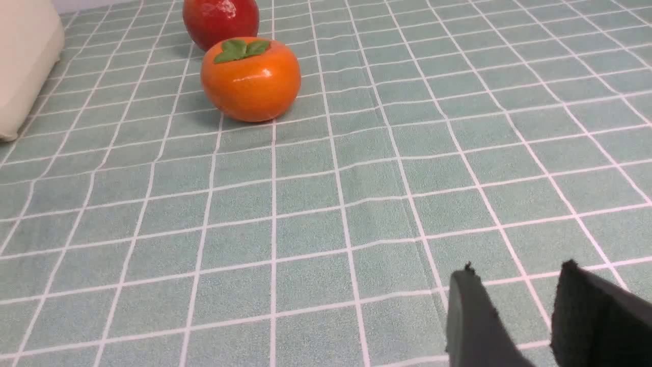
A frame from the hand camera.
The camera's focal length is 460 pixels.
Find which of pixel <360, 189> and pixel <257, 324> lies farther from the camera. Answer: pixel <360, 189>
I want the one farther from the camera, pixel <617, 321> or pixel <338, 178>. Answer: pixel <338, 178>
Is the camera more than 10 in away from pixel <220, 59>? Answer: yes
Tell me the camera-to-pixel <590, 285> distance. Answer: 3.8 in
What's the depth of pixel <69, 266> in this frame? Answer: 12.1 in
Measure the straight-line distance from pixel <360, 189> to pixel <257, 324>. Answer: 4.8 in
